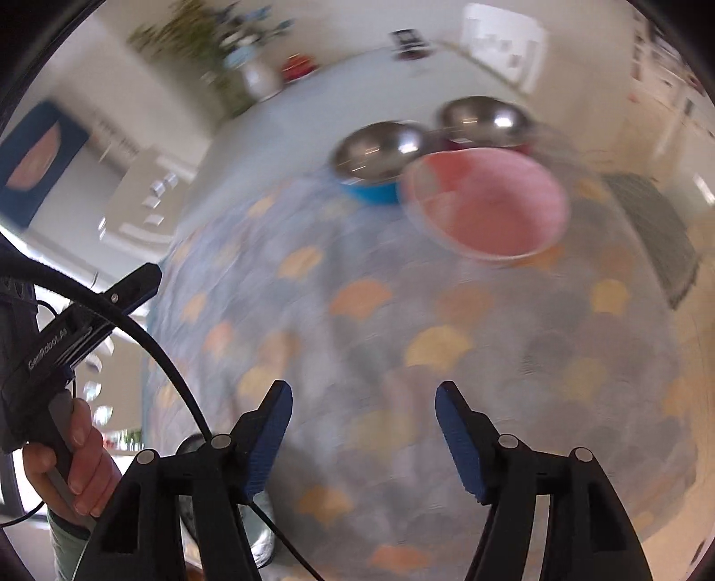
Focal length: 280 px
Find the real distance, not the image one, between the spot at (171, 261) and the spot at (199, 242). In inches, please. roughly 3 inches
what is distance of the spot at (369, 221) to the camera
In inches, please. I'd say 12 inches.
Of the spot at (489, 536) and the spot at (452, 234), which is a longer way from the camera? Looks like the spot at (452, 234).
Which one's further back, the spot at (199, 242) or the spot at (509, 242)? The spot at (199, 242) lies farther out.
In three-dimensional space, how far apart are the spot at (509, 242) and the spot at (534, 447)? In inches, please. Close to 8 inches.
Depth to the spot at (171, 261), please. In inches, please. Around 17 inches.
